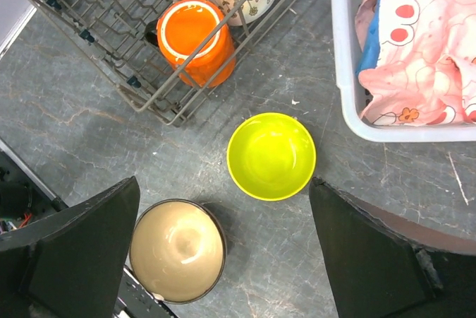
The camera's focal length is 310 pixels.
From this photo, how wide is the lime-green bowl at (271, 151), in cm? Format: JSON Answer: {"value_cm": 11.3}
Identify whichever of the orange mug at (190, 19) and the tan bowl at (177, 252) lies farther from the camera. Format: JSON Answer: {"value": "tan bowl"}
